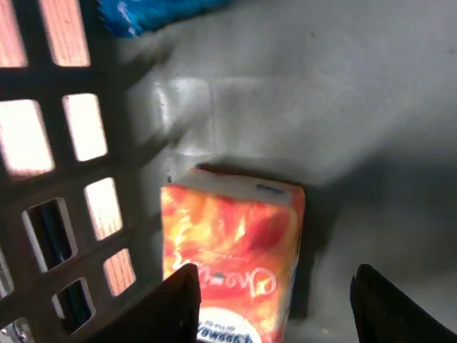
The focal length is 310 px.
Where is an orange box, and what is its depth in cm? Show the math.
Position in the image: (231, 214)
Opposite edges: (164, 251), (293, 268)
Size in the image = sqrt((293 - 164)**2 + (268 - 251)**2) = 130 px
Physical size ~ 5.1 cm
Distance = focal length * physical size / size in the image = 310 * 5.1 / 130 = 12.2 cm
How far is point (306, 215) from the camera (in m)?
0.133
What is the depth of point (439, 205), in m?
0.116
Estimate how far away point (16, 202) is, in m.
0.100
